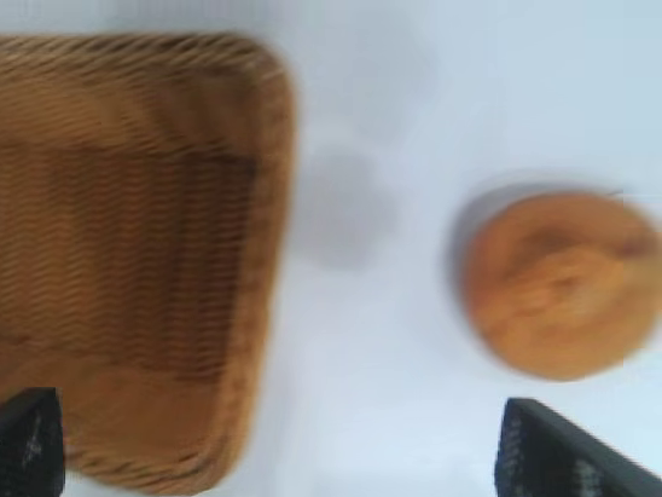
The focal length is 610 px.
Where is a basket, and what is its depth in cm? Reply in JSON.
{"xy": [88, 186], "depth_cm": 37.4}
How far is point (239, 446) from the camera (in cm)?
26.3
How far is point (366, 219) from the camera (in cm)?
32.4
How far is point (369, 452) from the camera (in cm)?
31.7
